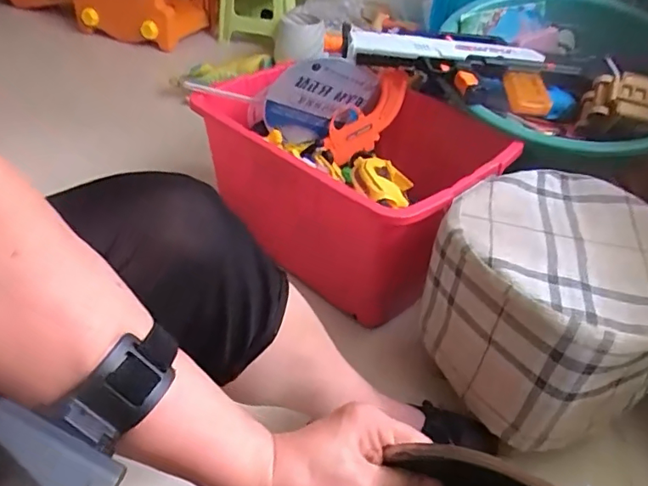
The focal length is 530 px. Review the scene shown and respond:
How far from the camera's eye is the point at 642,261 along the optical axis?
1.910 ft

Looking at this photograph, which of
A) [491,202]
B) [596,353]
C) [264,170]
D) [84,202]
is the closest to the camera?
[84,202]

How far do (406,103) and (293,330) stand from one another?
1.770ft

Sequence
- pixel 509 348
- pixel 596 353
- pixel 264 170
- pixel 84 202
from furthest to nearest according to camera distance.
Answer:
1. pixel 264 170
2. pixel 509 348
3. pixel 596 353
4. pixel 84 202

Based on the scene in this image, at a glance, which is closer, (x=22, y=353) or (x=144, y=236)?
(x=22, y=353)

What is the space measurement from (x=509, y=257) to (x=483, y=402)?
18.9 cm

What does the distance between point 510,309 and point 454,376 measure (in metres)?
0.171

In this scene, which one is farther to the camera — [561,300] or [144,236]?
[561,300]

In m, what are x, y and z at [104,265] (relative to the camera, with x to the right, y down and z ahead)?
(-0.127, 0.013, 0.304)

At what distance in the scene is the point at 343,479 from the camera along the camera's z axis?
12.29 inches

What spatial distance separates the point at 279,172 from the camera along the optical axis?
787 mm

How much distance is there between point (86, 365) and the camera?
0.267m

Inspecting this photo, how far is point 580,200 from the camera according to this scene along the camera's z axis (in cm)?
66.6

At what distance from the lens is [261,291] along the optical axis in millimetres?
431

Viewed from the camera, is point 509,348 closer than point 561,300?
No

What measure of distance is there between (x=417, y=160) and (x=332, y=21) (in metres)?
0.850

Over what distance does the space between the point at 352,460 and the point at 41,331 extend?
0.624ft

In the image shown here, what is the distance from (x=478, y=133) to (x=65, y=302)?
71.5 cm

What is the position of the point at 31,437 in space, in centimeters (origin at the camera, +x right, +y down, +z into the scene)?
(-13.9, 9.2, 25.0)

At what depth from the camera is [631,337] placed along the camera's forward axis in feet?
1.630

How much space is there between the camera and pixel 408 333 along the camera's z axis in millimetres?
846

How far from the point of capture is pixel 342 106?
3.084ft

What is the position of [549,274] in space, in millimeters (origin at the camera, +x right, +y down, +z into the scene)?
(237, 33, 555)
